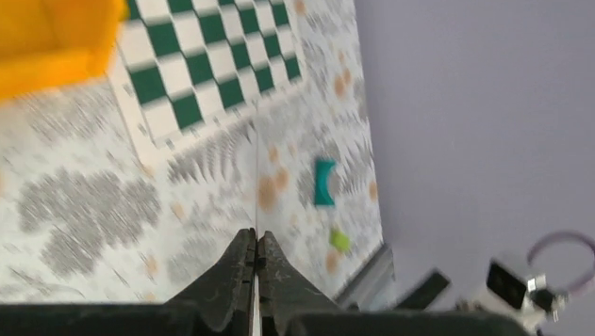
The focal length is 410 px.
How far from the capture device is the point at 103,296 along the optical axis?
1.094 ft

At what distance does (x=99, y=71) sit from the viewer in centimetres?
29.9

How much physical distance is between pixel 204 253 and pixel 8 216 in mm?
206

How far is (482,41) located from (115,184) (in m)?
0.644

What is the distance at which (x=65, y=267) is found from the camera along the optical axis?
1.006ft

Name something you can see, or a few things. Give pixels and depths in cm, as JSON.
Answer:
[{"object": "thin card", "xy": [256, 184], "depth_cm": 52.0}]

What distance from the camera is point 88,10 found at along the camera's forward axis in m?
0.279

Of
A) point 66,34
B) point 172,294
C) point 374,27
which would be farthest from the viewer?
point 374,27

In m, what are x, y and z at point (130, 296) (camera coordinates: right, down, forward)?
(-0.154, 0.118, 0.356)

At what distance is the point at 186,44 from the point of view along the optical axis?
1.388 ft

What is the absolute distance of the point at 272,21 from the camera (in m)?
0.558

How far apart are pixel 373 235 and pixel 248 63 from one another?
0.486m

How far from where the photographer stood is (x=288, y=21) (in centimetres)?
58.9

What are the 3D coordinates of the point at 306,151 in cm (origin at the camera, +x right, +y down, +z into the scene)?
(1.3, -2.5, 62.8)

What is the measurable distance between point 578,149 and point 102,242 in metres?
0.728

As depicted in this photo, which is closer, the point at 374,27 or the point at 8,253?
the point at 8,253

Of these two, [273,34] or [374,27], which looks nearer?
[273,34]

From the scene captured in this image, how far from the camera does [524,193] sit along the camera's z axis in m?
0.757
